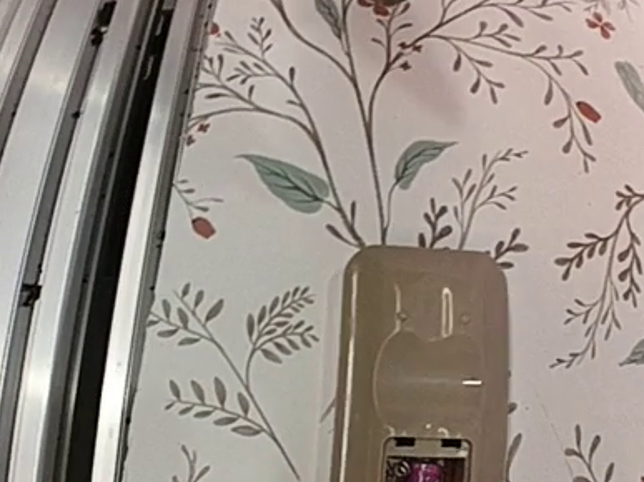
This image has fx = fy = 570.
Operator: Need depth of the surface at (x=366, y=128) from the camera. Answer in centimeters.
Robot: Roughly 19.9 cm from the viewpoint.
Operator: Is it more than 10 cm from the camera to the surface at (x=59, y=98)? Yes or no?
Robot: yes
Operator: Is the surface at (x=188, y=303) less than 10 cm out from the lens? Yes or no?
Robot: no
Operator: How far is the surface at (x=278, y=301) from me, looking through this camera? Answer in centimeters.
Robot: 17.5 cm from the camera.
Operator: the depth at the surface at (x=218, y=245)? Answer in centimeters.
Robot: The camera is 18.1 cm from the surface at (x=218, y=245).
